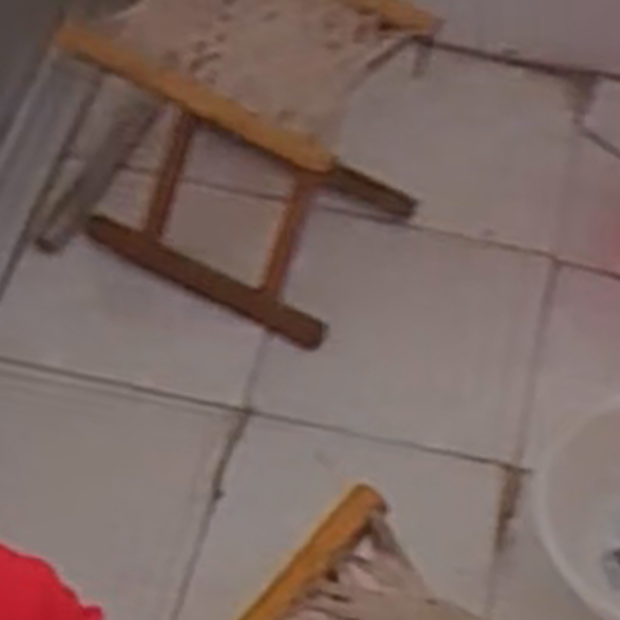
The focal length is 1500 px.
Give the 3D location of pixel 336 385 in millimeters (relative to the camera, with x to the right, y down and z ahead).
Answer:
(31, 88, 1746)

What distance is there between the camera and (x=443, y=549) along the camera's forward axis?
1.61m

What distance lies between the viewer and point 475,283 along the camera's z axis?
186.1 cm

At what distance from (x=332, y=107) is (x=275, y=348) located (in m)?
0.32

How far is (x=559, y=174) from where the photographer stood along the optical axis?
1893 millimetres

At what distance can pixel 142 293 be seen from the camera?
1.83 m

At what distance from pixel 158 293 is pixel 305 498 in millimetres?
347

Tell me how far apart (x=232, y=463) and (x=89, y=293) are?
0.32m

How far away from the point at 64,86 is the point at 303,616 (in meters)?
0.97

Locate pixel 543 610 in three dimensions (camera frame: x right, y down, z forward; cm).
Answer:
(24.6, 31.8, 155.7)

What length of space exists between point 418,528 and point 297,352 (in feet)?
0.90

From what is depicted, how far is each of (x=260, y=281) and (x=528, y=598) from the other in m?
0.56

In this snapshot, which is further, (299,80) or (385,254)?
(385,254)

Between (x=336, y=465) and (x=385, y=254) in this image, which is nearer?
(x=336, y=465)

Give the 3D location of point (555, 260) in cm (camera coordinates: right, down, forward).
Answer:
(30.8, -6.2, 186.0)

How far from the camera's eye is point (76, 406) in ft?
5.59

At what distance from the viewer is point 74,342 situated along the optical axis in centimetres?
176.2

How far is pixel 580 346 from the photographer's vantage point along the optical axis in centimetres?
179.7

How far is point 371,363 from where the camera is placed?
180.0 centimetres

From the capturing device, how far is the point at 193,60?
1552 mm
